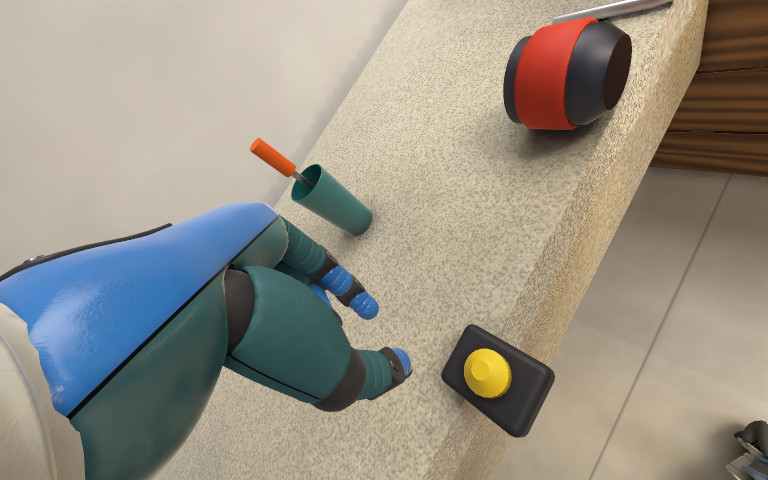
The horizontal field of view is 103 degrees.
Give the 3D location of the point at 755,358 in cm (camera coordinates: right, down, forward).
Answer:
(87.1, 27.8, 71.5)

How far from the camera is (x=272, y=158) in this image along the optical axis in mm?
412

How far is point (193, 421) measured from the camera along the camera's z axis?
6.1cm

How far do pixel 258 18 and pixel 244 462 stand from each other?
885 mm

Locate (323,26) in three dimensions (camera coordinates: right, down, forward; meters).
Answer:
(-0.158, -0.559, 0.798)

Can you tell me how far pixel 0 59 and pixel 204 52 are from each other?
0.307 meters

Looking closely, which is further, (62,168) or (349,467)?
(62,168)

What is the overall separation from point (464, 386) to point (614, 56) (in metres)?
0.351

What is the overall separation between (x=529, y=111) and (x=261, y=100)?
2.133ft

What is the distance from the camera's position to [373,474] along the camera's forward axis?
341mm

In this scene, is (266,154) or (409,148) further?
(409,148)

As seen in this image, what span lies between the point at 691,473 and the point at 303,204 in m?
1.039

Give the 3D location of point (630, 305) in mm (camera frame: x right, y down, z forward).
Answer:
(724, 192, 895)

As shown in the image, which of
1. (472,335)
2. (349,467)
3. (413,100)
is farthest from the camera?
(413,100)

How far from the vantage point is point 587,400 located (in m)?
0.859

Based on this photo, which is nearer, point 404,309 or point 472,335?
point 472,335

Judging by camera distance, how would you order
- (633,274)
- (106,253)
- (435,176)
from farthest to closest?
1. (633,274)
2. (435,176)
3. (106,253)

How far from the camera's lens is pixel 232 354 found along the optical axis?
7.7 centimetres

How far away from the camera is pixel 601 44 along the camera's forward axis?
29.5 cm

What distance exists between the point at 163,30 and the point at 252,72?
0.174 meters

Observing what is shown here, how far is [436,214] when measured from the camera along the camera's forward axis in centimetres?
45.4

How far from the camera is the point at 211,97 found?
68.9cm

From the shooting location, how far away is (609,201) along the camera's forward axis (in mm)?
551
